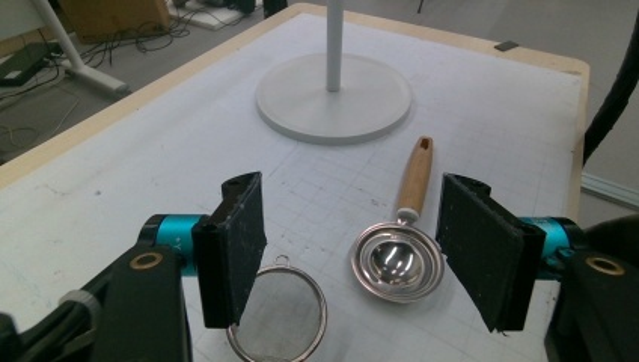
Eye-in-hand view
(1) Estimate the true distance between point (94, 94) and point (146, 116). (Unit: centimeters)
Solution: 152.9 cm
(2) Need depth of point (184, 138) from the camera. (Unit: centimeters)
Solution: 39.5 cm
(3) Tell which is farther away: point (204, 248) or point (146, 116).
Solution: Point (146, 116)
